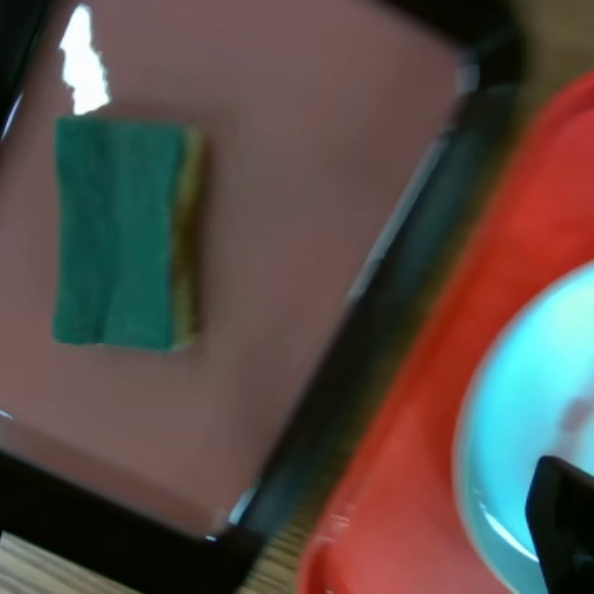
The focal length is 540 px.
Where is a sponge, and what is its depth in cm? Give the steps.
Location: (127, 162)
Edges: (118, 345), (130, 122)
Size in the image = sqrt((130 - 118)**2 + (345 - 122)**2) = 223 px
Real size ~ 8.9 cm
Depth = focal length * real size / size in the image = 540 * 8.9 / 223 = 21.6 cm
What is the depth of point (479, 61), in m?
0.22
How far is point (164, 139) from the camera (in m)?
0.20
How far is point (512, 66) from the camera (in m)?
0.23
